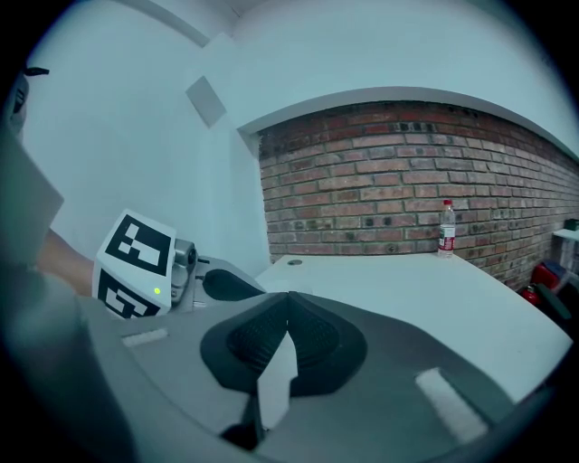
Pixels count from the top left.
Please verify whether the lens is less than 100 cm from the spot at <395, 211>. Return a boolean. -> True
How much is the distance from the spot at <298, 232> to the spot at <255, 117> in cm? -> 56.8
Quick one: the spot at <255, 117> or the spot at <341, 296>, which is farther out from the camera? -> spot at <255, 117>
